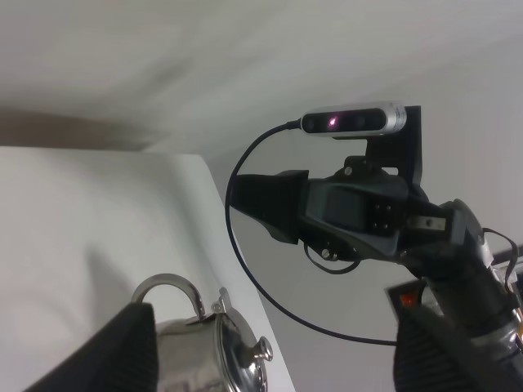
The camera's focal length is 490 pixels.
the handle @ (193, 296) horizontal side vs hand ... left
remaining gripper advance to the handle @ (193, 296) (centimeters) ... 23.5
